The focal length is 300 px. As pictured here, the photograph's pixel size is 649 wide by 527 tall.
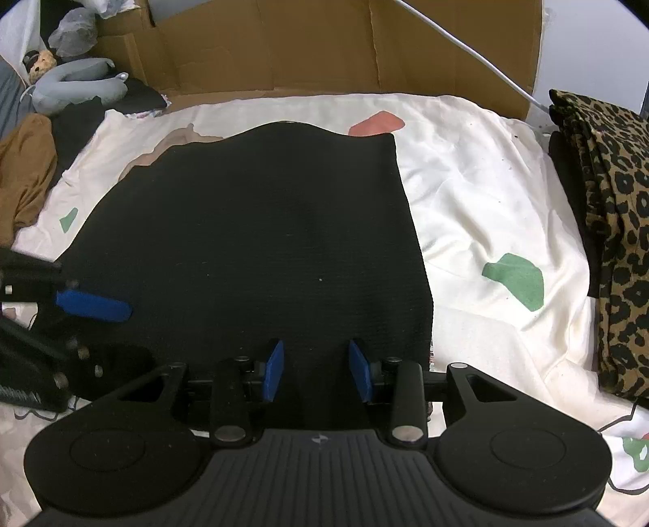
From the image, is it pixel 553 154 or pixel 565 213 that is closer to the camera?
pixel 565 213

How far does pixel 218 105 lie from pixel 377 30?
0.295 m

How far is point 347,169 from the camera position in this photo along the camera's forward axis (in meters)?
0.236

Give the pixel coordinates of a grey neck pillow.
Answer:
(76, 87)

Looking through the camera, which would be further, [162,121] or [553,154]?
[162,121]

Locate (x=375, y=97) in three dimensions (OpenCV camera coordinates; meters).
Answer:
(0.077, -0.258, 0.379)

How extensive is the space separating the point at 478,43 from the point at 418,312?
38.0 centimetres

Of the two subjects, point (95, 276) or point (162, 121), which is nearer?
point (95, 276)

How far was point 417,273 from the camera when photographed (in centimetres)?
17.3

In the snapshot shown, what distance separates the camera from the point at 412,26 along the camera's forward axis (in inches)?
11.89

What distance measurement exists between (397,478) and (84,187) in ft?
1.805

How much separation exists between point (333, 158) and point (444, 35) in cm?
24.6

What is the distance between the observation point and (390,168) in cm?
23.7

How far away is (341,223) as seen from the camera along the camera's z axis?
0.206 meters

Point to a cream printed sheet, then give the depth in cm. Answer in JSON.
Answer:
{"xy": [479, 195], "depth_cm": 24.1}

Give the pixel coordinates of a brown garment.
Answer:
(24, 170)

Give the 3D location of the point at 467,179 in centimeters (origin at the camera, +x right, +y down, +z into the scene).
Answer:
(14.1, -9.2, 25.7)

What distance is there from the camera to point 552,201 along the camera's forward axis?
8.91 inches

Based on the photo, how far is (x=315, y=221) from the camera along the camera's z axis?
0.684 feet

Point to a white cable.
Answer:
(479, 57)

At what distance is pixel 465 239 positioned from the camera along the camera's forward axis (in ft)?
0.719
